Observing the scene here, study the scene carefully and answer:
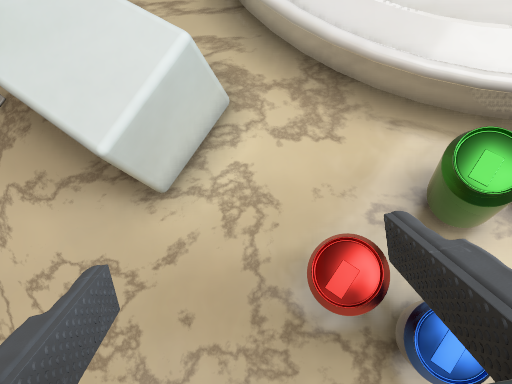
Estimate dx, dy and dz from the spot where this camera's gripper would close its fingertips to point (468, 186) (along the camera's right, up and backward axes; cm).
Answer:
(14.9, 3.7, -9.7)

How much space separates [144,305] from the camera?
450mm

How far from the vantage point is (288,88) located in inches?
18.77

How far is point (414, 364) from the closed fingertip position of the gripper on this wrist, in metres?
0.161

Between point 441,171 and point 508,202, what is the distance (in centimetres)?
4.9

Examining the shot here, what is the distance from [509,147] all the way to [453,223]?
9.5 cm

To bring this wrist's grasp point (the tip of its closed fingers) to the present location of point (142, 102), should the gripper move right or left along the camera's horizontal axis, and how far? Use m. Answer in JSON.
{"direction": "left", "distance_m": 0.091}

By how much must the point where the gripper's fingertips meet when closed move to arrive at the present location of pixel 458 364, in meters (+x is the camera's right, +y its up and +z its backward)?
(0.131, -0.076, -0.073)

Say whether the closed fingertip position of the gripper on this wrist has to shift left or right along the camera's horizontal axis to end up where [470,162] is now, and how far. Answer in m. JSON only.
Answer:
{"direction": "right", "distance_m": 0.154}

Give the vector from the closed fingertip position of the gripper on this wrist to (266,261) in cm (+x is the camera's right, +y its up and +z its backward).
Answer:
(1.3, -3.6, -22.7)

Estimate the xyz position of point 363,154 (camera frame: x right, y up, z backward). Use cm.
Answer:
(10.7, 3.7, -43.8)

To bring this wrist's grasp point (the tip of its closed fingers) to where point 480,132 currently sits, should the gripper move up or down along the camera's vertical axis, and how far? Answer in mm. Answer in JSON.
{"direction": "up", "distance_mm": 75}

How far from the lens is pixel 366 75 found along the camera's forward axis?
439mm

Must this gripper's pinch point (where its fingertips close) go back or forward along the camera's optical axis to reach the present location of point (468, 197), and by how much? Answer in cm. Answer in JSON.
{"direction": "forward", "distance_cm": 10.5}

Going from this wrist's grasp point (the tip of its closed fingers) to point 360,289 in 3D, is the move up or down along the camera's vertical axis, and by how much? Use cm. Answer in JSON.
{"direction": "down", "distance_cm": 3.4}

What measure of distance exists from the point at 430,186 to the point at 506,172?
0.263 ft

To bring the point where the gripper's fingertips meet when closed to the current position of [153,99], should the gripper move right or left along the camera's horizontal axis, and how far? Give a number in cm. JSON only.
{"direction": "left", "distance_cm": 8.4}

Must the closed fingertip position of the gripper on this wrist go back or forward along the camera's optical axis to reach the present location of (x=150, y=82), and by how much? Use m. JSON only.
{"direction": "forward", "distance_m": 0.158}

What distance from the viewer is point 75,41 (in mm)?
392

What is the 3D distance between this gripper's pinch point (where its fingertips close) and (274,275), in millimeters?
228
